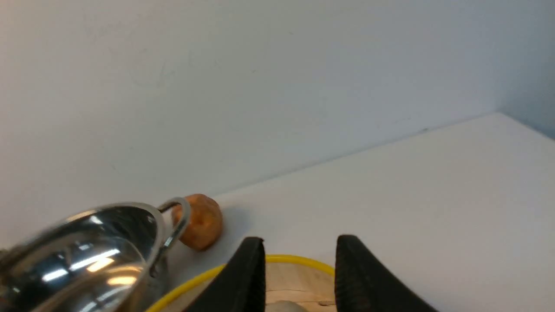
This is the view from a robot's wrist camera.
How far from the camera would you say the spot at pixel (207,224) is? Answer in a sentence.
The depth is 45.8 cm.
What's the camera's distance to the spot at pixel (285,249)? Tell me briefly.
Approximately 43.5 cm.
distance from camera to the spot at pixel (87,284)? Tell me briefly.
Approximately 48.2 cm.
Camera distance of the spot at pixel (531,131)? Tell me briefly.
Close to 48.1 cm.
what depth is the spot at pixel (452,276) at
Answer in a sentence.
Its depth is about 33.5 cm.
